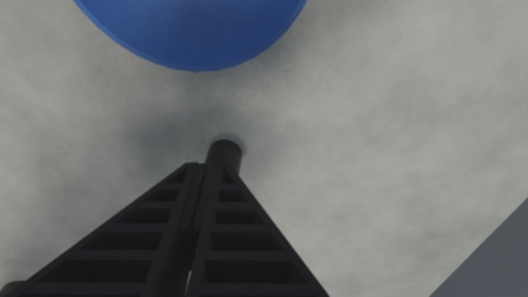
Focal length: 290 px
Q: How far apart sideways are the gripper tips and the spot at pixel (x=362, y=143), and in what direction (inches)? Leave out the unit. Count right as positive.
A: +3.6
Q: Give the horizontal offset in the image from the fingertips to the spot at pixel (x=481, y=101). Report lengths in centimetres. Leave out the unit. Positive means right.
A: +16.5
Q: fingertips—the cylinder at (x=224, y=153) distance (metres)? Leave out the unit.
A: 0.117
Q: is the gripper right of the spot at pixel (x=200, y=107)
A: Yes
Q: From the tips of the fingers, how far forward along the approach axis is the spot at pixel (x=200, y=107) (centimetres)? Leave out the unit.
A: 11.8
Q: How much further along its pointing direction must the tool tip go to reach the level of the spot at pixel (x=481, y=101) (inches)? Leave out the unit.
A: 4.4
